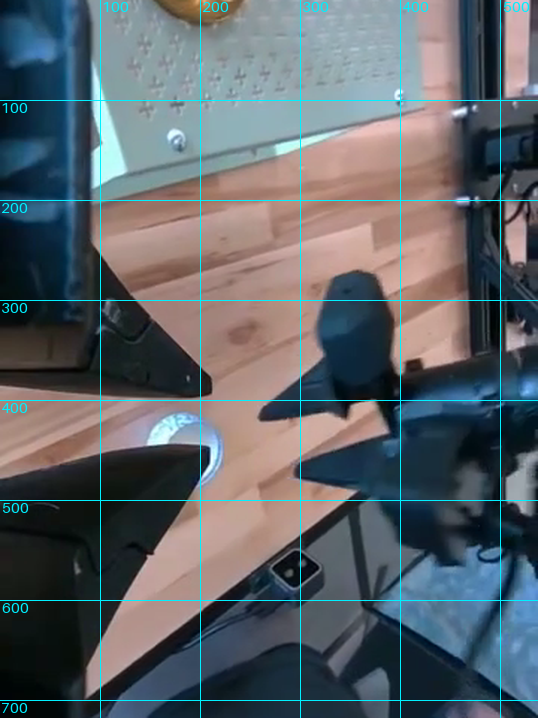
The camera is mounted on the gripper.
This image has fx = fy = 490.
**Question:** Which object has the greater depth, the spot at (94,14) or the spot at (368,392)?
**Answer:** spot at (368,392)

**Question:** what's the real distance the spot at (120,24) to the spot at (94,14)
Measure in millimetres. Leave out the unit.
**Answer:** 11

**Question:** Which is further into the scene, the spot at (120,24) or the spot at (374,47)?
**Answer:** spot at (374,47)

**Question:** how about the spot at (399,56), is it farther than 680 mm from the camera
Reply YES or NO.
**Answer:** NO

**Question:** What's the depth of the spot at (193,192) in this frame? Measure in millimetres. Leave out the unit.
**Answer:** 404

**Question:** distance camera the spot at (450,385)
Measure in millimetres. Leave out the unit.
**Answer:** 263

